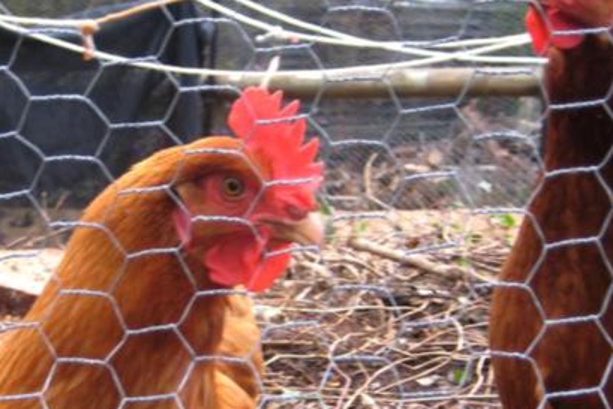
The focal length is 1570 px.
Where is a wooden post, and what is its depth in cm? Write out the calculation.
Location: (400, 83)
Edges: (218, 83), (538, 83)
Apparent size = 538 - 218 = 320 px
Physical size: about 92.8 cm
Distance from the camera = focal length * physical size / apparent size = 1570 * 92.8 / 320 = 455.3 cm
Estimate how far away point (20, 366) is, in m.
3.450
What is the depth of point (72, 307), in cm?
339.1
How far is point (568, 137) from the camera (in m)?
3.649
